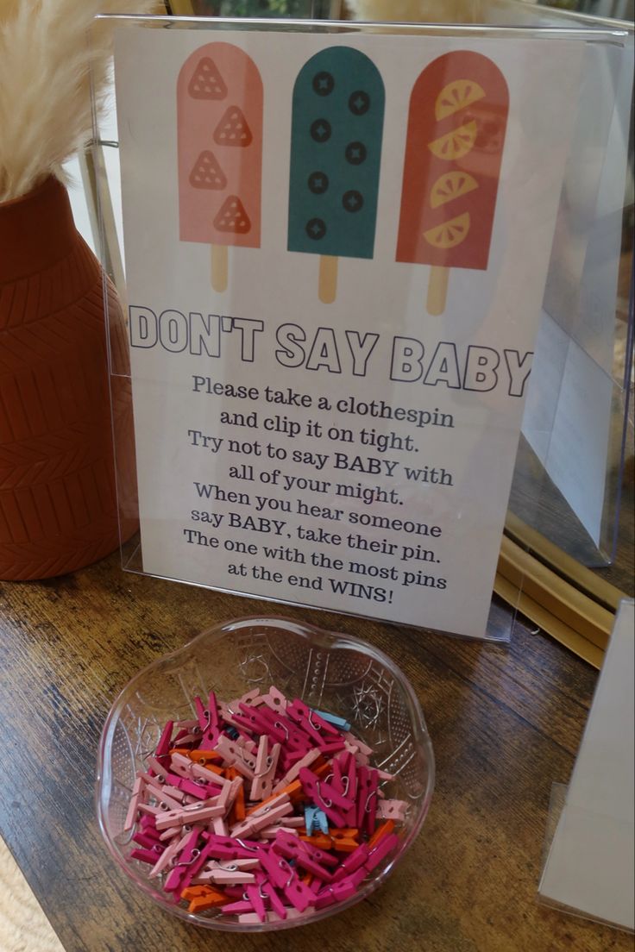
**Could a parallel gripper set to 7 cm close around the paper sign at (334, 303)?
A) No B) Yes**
A) No

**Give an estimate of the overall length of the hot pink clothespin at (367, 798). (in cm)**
2.8 cm

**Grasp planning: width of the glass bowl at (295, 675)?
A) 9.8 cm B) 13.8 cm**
B) 13.8 cm

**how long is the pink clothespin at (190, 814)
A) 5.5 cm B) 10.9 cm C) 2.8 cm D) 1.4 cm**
C) 2.8 cm

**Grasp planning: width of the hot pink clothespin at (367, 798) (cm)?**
0.8 cm

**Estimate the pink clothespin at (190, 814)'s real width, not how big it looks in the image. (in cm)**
0.7 cm

